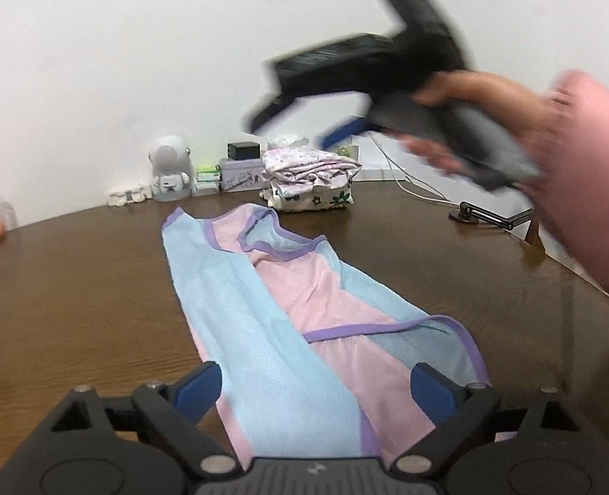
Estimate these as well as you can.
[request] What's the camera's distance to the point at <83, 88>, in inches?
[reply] About 21in from the camera.
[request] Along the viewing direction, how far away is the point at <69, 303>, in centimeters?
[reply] It's roughly 32cm from the lens.
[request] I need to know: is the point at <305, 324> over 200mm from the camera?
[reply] yes
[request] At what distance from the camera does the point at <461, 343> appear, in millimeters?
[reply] The depth is 269mm.
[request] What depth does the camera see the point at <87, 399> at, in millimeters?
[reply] Its depth is about 77mm.
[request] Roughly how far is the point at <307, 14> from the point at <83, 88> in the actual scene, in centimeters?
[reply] ~52cm
